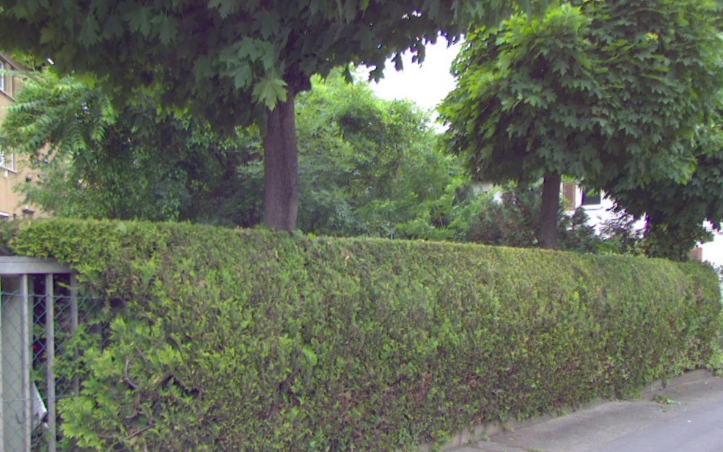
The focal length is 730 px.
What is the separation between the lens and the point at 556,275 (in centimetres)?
720

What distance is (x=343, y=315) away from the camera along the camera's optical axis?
4.73 metres

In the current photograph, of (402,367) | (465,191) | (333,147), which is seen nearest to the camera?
(402,367)

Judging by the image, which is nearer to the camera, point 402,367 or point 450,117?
point 402,367

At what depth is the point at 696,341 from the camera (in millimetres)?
10868

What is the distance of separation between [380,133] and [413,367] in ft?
27.1

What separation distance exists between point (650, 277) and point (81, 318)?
289 inches

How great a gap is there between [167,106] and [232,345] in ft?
6.43

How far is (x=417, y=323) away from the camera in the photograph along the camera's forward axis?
5.40 m

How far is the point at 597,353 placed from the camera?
789 centimetres

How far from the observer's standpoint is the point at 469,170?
30.0ft

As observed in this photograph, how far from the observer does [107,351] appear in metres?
3.46

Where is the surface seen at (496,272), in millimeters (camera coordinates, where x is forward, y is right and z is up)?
(6370, 1098, -385)

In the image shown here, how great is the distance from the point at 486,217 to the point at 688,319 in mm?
4424

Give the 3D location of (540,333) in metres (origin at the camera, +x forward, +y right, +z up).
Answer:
(6.91, 1.58, -0.95)

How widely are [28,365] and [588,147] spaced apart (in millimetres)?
5933

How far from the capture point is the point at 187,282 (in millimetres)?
3782

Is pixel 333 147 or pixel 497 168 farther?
pixel 333 147

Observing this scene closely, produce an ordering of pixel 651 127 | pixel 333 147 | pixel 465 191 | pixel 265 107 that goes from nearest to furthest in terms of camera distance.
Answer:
pixel 265 107, pixel 651 127, pixel 333 147, pixel 465 191

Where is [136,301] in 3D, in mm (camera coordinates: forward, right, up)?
(3583, -1146, -365)

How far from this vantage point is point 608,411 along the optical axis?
793 cm

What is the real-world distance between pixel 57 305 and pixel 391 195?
10319 mm

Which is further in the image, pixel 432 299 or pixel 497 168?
pixel 497 168
